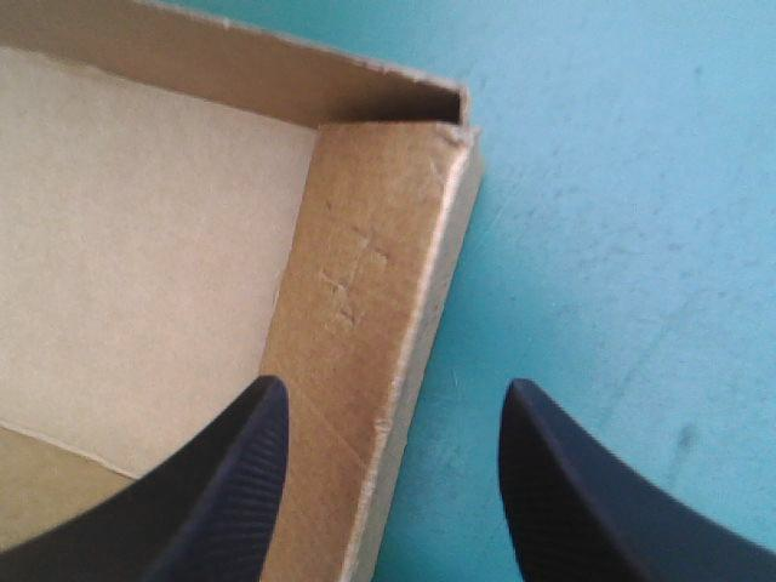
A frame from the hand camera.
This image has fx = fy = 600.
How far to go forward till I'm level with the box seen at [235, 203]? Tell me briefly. About 0.160 meters.
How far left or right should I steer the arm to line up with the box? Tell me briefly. Close to 0.070 meters to the left.
